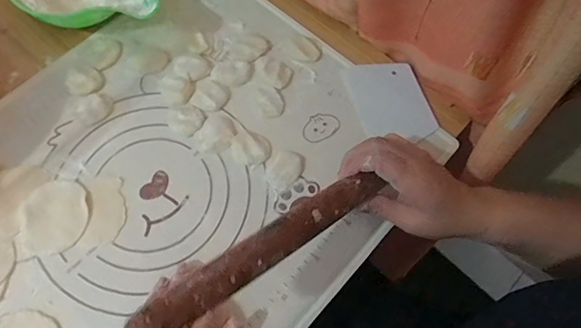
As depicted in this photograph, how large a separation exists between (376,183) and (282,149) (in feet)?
0.415

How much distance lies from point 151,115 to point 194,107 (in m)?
0.046

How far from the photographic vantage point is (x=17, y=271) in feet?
1.331

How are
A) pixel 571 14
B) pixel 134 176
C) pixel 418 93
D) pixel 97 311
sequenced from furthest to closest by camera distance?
pixel 418 93, pixel 134 176, pixel 97 311, pixel 571 14

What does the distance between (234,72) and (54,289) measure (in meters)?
0.284

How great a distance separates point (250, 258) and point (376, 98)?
0.272 metres

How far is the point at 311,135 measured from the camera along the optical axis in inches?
18.75

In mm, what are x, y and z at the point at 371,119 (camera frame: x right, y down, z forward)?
(91, -50, 491)

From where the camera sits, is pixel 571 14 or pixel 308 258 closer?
pixel 571 14

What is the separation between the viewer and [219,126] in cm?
47.4

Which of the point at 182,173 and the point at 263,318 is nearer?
the point at 263,318

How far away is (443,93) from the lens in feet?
1.622

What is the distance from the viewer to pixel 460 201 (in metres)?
0.377

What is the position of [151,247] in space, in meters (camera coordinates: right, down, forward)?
(-0.133, 0.080, 0.420)

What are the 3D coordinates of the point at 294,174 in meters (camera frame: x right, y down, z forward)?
(0.004, 0.011, 0.451)

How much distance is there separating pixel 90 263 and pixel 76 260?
14 millimetres

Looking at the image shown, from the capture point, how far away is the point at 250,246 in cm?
30.7

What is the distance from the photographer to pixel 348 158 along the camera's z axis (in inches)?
15.29

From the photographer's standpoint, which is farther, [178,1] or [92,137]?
[178,1]

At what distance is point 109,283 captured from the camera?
406 mm

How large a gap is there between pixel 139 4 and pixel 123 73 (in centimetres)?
7.9

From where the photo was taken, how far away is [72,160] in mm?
455

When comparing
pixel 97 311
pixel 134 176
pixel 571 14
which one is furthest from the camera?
pixel 134 176
